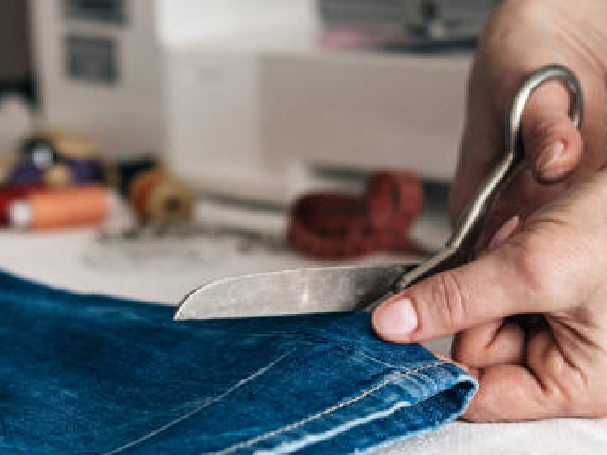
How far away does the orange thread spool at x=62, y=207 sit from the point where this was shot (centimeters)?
101.0

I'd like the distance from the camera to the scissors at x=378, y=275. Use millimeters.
645

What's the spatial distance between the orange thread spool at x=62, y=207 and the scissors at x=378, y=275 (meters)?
0.405

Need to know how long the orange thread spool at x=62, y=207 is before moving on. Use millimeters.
60

